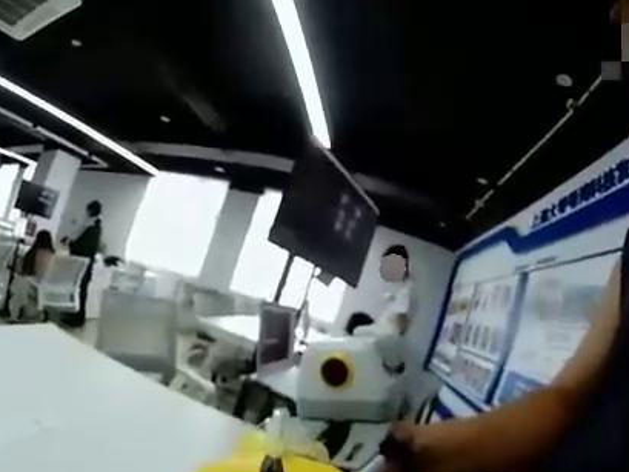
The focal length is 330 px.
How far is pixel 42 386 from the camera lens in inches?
20.38

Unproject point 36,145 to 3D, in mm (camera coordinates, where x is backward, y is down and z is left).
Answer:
(-4673, -2248, 5452)

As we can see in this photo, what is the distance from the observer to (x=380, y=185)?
13.823 feet

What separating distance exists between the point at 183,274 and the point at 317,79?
13.205 feet

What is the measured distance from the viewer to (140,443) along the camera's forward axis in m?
0.504

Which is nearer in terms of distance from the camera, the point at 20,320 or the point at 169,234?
the point at 20,320

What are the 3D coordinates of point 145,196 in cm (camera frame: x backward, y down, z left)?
(-534.8, -83.9, 301.2)

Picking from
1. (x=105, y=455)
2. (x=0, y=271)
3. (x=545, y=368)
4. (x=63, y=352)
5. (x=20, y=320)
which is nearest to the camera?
(x=105, y=455)

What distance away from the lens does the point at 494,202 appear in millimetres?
3297

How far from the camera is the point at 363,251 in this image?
1345mm

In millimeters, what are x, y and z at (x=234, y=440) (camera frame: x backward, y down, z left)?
(-673, 501, 191)

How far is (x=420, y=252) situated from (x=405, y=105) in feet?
8.785

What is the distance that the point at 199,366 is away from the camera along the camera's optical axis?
2182 mm

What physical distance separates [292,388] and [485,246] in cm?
333.7

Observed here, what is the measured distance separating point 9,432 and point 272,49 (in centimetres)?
286.0

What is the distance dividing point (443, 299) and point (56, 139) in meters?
6.819

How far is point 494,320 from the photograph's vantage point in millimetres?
2497

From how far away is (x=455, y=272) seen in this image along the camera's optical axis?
14.601 feet

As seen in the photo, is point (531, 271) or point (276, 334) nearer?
point (276, 334)

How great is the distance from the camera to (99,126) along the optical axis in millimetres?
3970

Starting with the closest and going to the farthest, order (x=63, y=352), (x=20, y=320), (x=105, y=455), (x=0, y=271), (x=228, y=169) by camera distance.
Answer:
1. (x=105, y=455)
2. (x=63, y=352)
3. (x=0, y=271)
4. (x=20, y=320)
5. (x=228, y=169)

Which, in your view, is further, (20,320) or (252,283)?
(252,283)

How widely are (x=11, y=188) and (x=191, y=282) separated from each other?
4.584m
